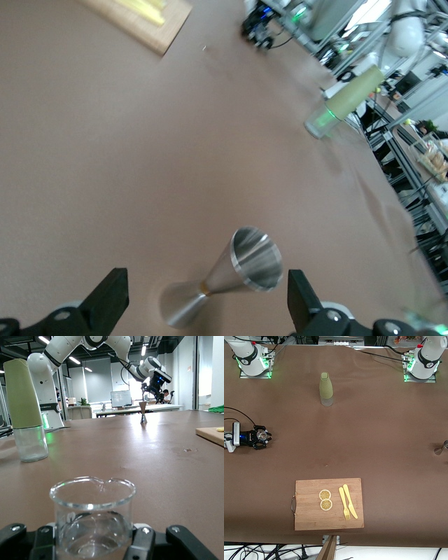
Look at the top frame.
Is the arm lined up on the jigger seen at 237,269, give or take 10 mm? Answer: Nope.
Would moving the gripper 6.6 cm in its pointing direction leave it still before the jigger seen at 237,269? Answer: Nope.
